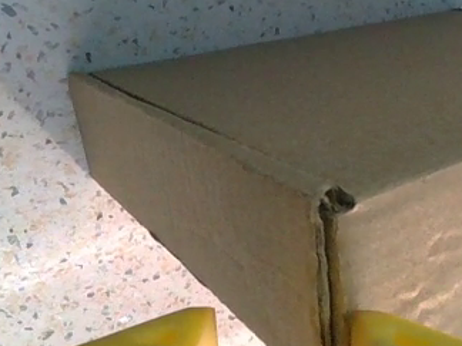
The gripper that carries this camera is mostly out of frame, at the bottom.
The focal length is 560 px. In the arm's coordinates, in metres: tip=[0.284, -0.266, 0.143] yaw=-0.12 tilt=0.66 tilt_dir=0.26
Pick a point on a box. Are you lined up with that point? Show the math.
Box: pixel (418, 108)
Going straight down, the gripper lands at: (273, 331)
Offset right in the image ≈ 0.050 m
Offset up in the image ≈ 0.031 m
Image right, in the arm's axes = (cos(yaw), sin(yaw)) = (cos(-0.12), sin(-0.12)) = (0.993, -0.120)
Image up, in the arm's axes = (-sin(yaw), cos(yaw)) = (0.120, 0.993)
Move = offset right × image right + offset up × image up = 0.050 × (0.993, -0.120) + 0.031 × (0.120, 0.993) = (0.053, 0.025) m
Target = tip + move = (0.284, -0.266) + (0.053, 0.025) = (0.337, -0.241) m
Distance to move = √(0.053² + 0.025²) = 0.059 m
Lined up (within 0.02 m)? 0.059 ≥ 0.02, so no
